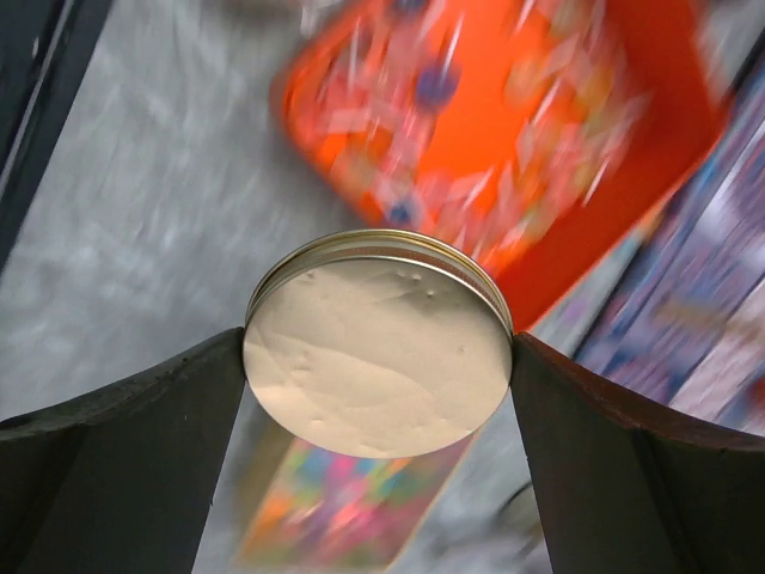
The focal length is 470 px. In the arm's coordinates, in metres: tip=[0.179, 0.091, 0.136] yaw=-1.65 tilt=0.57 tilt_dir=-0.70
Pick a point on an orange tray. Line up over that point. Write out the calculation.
Orange tray: pixel (678, 128)
Spot straight below the gripper: (374, 343)
Error right in the picture: about 0.224 m
Error up in the picture: about 0.048 m
Picture right, in the arm's axes = (cos(yaw), sin(yaw)) = (cos(-1.65), sin(-1.65)) = (-0.079, -0.997)
Picture up, in the arm's axes = (-sin(yaw), cos(yaw)) = (0.997, -0.079)
Move = error right * picture right + error up * picture up = 0.224 * (-0.079, -0.997) + 0.048 * (0.997, -0.079) = (0.030, -0.227) m
Target = tip + move = (0.179, 0.091) + (0.030, -0.227) = (0.209, -0.136) m
Distance to move = sqrt(0.030^2 + (-0.227)^2) = 0.229 m
Lined up before moving (within 0.02 m)? 0.229 >= 0.02, so no
